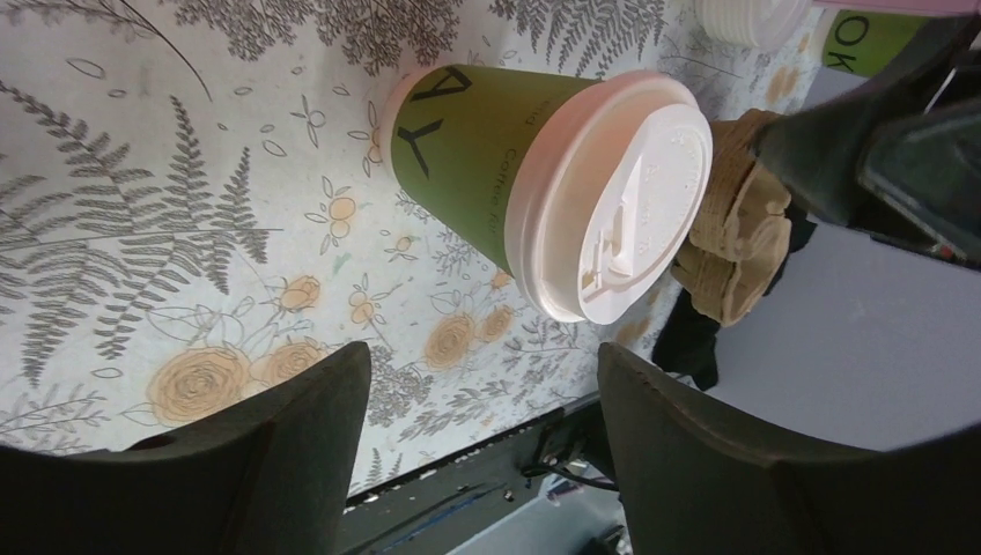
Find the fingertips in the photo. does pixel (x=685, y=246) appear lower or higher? Higher.
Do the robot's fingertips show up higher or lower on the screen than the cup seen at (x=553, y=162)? Lower.
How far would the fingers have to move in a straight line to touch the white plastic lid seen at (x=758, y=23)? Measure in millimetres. Approximately 321 millimetres.
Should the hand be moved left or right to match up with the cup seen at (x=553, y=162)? Right.
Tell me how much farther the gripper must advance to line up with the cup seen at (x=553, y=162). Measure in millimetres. Approximately 34 millimetres.
